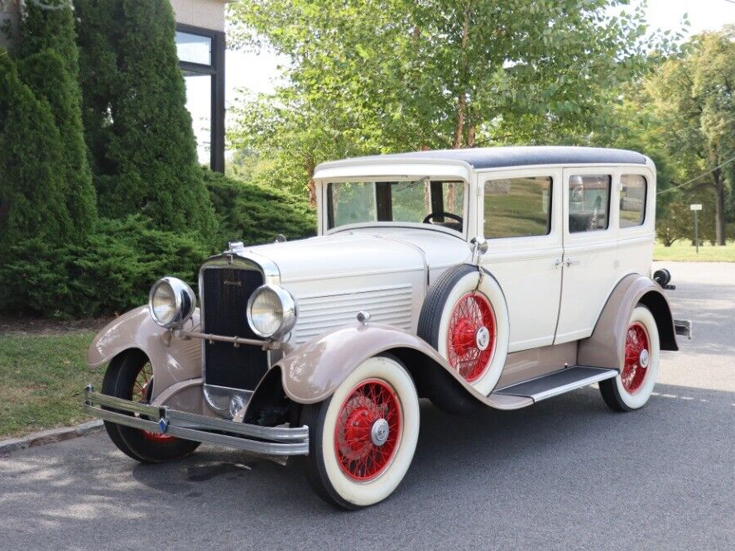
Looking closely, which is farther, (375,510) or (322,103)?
(322,103)

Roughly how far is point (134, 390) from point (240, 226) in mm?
6632

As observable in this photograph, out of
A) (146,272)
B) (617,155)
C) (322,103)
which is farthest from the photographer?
(322,103)

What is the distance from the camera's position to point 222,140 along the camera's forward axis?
13.5 meters

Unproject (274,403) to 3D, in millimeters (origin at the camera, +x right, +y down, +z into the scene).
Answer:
(-498, 684, 4747)

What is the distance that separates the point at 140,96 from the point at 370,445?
681 centimetres

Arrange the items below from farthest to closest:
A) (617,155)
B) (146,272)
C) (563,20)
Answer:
(563,20), (146,272), (617,155)

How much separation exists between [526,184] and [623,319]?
1.33 metres

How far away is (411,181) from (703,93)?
138ft

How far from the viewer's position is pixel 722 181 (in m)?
46.0

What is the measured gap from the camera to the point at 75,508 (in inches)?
181

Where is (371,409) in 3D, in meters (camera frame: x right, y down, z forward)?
(0.02, 0.71, 4.68)

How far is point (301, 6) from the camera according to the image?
42.6 feet

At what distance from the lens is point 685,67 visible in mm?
44703

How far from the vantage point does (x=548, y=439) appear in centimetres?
591

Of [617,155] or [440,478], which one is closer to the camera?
[440,478]

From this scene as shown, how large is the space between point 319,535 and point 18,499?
170 cm

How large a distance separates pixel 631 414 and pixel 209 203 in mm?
6049

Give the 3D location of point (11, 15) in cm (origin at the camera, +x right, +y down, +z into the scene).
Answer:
(-381, -279, 954)

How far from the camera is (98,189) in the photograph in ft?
33.2

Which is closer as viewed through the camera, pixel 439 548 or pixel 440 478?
pixel 439 548

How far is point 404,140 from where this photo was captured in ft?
39.3

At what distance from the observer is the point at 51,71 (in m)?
9.07
